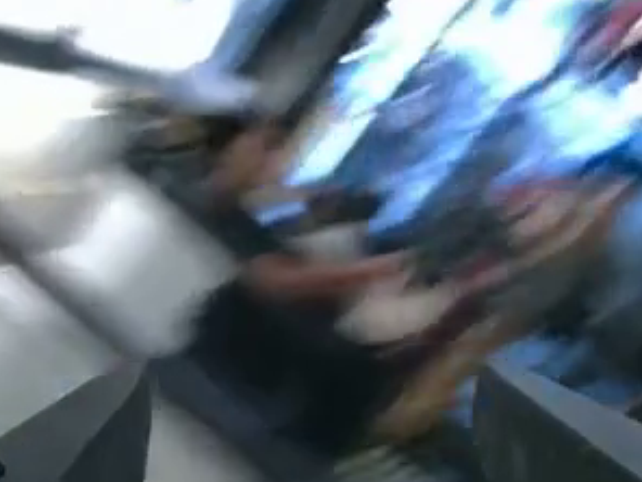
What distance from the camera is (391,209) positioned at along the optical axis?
134.29 inches

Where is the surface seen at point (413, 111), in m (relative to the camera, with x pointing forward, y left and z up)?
(3.578, -0.445, 0.632)

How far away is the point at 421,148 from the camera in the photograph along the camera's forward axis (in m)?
3.544

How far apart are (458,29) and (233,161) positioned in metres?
1.389

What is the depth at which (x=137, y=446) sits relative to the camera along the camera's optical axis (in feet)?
0.302

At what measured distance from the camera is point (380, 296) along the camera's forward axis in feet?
7.165

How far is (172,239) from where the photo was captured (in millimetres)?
2806

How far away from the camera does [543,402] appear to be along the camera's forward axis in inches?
3.59

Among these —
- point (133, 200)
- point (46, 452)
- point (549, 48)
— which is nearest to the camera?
point (46, 452)

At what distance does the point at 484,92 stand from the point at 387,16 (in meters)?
0.626

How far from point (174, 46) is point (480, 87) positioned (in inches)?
65.20

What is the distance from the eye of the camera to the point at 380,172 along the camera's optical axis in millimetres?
3535

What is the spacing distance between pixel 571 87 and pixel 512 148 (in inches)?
15.37

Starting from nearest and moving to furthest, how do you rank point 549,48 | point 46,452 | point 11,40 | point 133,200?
point 46,452
point 11,40
point 133,200
point 549,48

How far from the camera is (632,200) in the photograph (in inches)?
127.03

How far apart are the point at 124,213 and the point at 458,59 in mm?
1839

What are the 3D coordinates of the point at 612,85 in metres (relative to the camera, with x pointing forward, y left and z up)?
(3.434, -1.343, 0.714)

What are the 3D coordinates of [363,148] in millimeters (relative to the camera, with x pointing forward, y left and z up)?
(3555, -200, 451)

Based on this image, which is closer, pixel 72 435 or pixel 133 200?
pixel 72 435

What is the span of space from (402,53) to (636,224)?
1371 millimetres

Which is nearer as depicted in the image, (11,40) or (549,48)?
(11,40)

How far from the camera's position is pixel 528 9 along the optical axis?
358.2 centimetres
